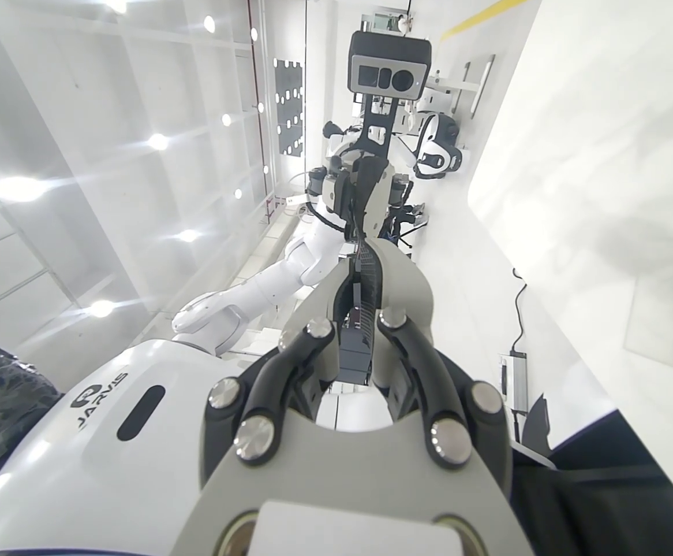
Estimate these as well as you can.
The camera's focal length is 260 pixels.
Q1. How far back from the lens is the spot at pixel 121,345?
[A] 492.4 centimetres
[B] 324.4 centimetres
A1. A

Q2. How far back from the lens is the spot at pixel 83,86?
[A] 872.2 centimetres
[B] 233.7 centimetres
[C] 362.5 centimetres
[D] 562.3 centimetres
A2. C

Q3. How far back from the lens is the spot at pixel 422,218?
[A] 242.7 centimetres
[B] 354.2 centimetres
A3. B

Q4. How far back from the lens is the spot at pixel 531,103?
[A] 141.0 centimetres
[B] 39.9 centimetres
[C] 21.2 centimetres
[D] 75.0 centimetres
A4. B

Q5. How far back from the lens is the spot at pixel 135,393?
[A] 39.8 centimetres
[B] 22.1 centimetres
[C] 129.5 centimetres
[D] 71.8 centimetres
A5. A

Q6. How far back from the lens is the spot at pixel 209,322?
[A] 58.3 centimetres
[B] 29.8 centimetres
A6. A

